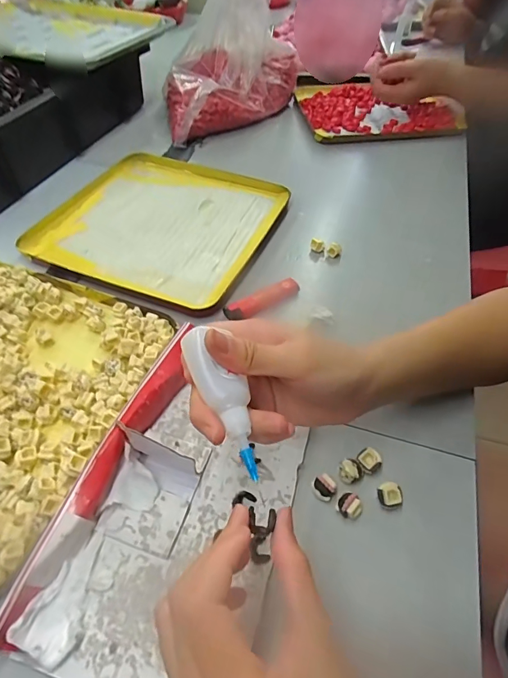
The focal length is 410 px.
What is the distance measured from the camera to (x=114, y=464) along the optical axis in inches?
10.80

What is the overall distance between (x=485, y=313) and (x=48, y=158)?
1.716ft

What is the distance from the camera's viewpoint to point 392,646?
24.3 cm

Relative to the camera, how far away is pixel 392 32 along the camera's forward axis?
1.033 m

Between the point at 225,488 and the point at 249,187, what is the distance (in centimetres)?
38.9

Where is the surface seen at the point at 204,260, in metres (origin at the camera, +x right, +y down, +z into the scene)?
(-0.054, -0.085, 0.441)

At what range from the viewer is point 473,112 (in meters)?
0.672

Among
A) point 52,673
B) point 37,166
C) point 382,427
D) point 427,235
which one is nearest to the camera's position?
point 52,673

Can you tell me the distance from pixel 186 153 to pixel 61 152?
0.170 metres

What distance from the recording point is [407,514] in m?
0.283

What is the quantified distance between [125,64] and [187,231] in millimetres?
366

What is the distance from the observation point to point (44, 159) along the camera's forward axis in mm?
510

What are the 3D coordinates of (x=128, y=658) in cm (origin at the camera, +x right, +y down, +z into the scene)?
(-6.9, 17.5, 22.3)

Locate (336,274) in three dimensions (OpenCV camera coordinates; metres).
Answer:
(0.091, -0.071, 0.452)

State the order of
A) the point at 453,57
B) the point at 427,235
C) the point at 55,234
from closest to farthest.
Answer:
1. the point at 55,234
2. the point at 427,235
3. the point at 453,57

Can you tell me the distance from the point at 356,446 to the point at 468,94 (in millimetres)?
635

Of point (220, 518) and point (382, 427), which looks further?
point (382, 427)

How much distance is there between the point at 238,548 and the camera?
6.99 inches

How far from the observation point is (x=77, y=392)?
0.320 m

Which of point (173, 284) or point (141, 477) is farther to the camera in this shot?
point (173, 284)

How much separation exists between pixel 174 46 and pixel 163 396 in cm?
75.1

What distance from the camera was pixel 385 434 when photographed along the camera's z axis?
313 mm
